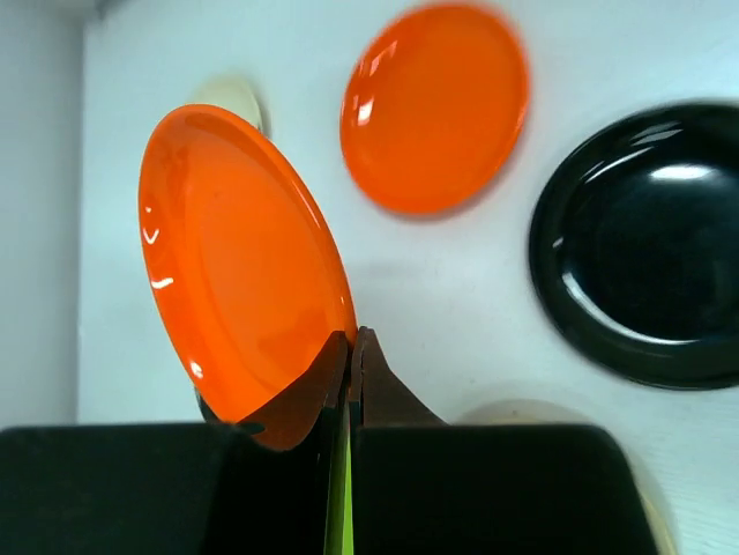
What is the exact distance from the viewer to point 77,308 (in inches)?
27.94

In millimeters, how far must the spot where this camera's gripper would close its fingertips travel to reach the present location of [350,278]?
233

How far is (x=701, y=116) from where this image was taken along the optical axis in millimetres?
233

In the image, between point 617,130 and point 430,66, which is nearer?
point 617,130

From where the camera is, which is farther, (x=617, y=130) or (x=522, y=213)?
(x=522, y=213)

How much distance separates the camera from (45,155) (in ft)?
2.234

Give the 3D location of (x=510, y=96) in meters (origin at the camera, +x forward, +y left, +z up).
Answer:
(0.297, -0.091, 0.120)

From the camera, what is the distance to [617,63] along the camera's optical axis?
0.882 ft

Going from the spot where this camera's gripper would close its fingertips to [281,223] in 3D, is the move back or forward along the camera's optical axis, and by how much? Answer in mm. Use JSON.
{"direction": "forward", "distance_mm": 22}

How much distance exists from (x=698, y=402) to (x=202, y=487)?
0.948ft

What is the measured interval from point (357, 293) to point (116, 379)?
0.422 meters

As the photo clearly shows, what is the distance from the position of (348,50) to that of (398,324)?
0.235m

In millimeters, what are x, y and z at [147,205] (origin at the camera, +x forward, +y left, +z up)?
(217, 107, 36)

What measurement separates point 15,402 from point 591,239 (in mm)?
769

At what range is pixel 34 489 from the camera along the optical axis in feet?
0.102

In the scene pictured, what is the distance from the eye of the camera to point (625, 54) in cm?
26.7

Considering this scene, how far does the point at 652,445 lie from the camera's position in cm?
25.6

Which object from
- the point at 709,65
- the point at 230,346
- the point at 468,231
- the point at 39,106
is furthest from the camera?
the point at 39,106

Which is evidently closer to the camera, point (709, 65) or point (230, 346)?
point (230, 346)

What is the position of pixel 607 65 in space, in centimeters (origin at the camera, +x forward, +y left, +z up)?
(27.2, -14.2, 13.0)

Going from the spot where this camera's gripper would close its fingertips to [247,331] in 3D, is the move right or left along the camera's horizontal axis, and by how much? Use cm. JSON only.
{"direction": "left", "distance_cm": 5.1}

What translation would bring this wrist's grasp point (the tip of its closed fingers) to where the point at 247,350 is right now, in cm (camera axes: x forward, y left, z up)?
(6.1, 5.2, -1.3)

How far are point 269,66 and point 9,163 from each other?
1.540 ft

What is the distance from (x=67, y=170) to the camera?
0.704m

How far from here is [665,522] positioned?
25.1 cm

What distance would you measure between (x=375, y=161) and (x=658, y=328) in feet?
0.744

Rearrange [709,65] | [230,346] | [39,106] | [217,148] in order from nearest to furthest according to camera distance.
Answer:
[217,148], [230,346], [709,65], [39,106]
